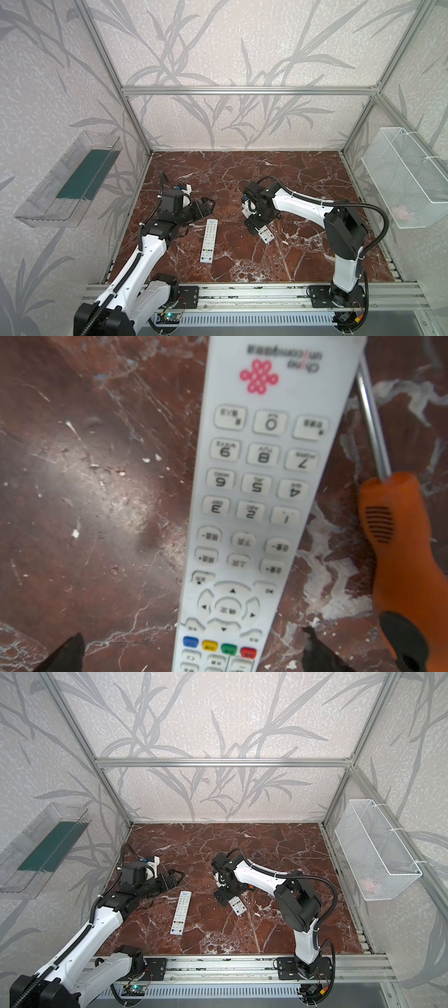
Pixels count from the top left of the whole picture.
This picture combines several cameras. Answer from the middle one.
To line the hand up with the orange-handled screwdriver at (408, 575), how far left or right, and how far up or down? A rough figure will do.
right 9cm and up 2cm
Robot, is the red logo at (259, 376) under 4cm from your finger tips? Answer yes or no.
no
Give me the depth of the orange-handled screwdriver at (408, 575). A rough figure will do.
10cm
